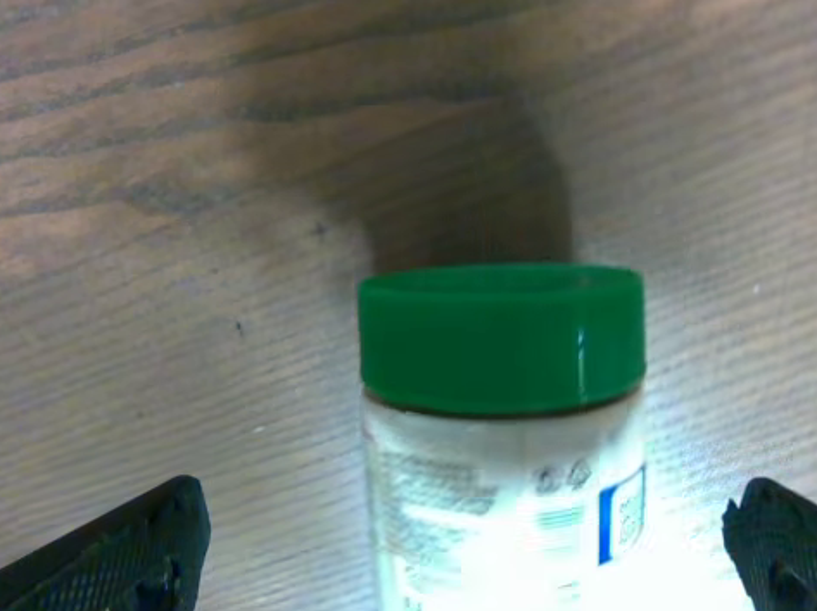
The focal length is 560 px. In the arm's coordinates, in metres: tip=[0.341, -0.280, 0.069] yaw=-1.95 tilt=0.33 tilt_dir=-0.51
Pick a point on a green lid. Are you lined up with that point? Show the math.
Green lid: at (508, 339)
Spot straight below the gripper: (458, 490)
Offset right in the image ≈ 0.008 m
Offset up in the image ≈ 0.028 m
Image right, in the arm's axes = (cos(yaw), sin(yaw)) = (cos(-1.95), sin(-1.95)) = (-0.370, -0.929)
Image up, in the arm's axes = (-sin(yaw), cos(yaw)) = (0.929, -0.370)
Move = offset right × image right + offset up × image up = 0.008 × (-0.370, -0.929) + 0.028 × (0.929, -0.370) = (0.023, -0.018) m
Target = tip + move = (0.341, -0.280) + (0.023, -0.018) = (0.364, -0.298) m
Length of the move = √(0.023² + (-0.018)²) = 0.029 m
Lined up (within 0.02 m)? 0.029 ≥ 0.02, so no
